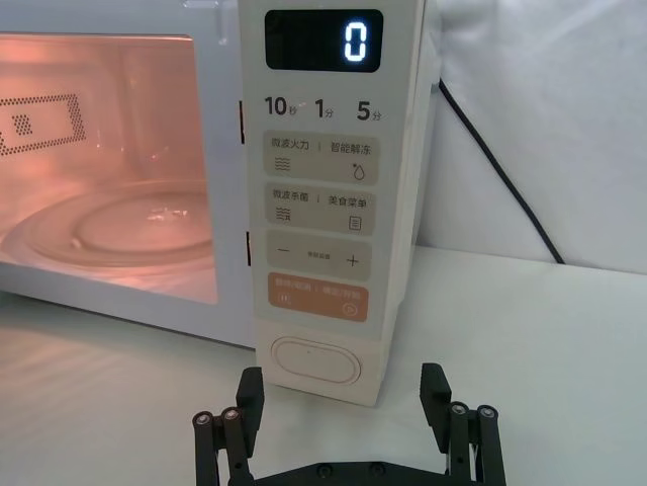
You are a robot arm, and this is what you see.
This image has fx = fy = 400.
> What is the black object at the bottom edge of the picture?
It is a gripper with two black fingers.
> Estimate the distance between the camera and point (55, 416). [centimeters] No need to be exact.
25 centimetres
> How far is the display near (324, 42) from me, looking through this camera? [centimeters] No need to be exact.
17 centimetres
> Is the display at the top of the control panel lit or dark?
The display is lit.
> Check whether the distance from the camera to the orange key near (318, 296) is below 50 centimetres. Yes or no?
yes
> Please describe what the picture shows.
The picture shows a light-coloured microwave oven with a control panel and a glowing interior on a white surface, with a black two-fingered gripper in front of it.
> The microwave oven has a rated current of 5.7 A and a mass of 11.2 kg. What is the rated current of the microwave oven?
5.7 A
